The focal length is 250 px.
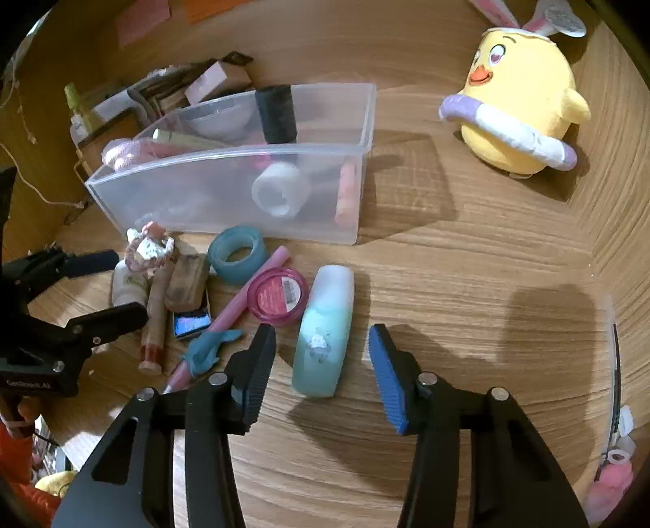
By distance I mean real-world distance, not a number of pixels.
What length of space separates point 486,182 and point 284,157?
0.674 ft

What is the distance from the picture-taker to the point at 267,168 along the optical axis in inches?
4.95

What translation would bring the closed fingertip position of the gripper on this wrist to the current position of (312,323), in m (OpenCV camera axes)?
(-0.005, -0.011, -0.009)

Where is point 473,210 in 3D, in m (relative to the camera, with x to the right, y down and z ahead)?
(0.128, -0.050, 0.178)

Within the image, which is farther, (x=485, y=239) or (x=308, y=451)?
(x=485, y=239)

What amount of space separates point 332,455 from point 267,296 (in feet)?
0.30

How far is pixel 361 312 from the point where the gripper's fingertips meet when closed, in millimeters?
27

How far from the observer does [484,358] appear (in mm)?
109

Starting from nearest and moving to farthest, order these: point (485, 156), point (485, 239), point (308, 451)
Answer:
point (308, 451) < point (485, 239) < point (485, 156)

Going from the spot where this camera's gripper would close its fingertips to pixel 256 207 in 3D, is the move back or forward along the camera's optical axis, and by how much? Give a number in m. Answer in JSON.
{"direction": "forward", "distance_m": 0.025}

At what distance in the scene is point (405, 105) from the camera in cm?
28.8

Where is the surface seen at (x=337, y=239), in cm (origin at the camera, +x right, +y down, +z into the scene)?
(1.1, -2.0, 16.5)

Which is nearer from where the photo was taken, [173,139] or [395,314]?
[395,314]

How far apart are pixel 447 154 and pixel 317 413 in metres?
0.28

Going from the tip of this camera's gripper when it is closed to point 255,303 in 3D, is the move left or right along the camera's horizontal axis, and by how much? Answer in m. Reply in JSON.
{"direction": "left", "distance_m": 0.037}

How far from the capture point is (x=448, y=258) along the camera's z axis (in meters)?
0.15

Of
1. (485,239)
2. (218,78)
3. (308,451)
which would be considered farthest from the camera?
(218,78)

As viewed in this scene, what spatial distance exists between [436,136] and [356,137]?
117 mm

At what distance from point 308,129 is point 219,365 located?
0.24 meters

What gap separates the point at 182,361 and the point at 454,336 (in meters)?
0.15

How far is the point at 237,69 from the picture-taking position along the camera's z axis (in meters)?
0.26

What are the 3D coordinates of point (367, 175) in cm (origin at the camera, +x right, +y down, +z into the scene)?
(4.4, -8.7, 21.7)

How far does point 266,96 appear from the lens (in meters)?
0.14

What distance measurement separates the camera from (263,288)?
0.14 m

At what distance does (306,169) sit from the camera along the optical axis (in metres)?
0.12

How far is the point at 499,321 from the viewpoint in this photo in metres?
0.12

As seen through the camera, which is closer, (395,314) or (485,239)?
(395,314)
